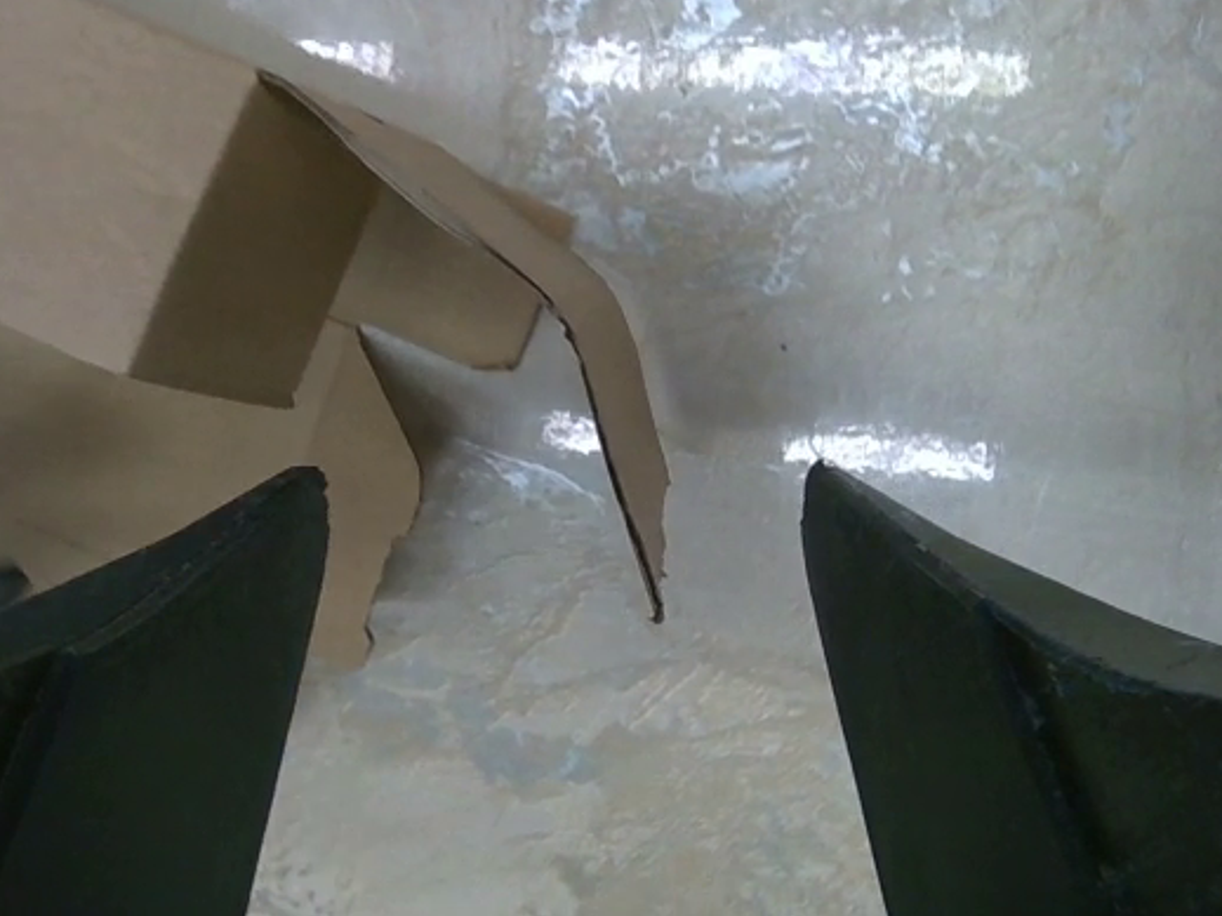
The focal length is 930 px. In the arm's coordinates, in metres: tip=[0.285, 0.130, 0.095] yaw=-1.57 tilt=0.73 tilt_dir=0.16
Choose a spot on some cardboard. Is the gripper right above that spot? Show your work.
Cardboard: at (62, 201)
Where the gripper would land: (610, 393)
Offset right in the image ≈ -0.070 m
Offset up in the image ≈ 0.044 m
Image right, in the arm's axes = (cos(yaw), sin(yaw)) = (cos(-1.57), sin(-1.57)) = (0.001, -1.000)
Image up, in the arm's axes = (-sin(yaw), cos(yaw)) = (1.000, 0.001)
Move = offset right × image right + offset up × image up = -0.070 × (0.001, -1.000) + 0.044 × (1.000, 0.001) = (0.044, 0.070) m
New position = tip + move = (0.285, 0.130) + (0.044, 0.070) = (0.329, 0.200) m
Distance to move = √(0.044² + 0.070²) = 0.083 m
Lined up (within 0.02 m)? 0.083 ≥ 0.02, so no
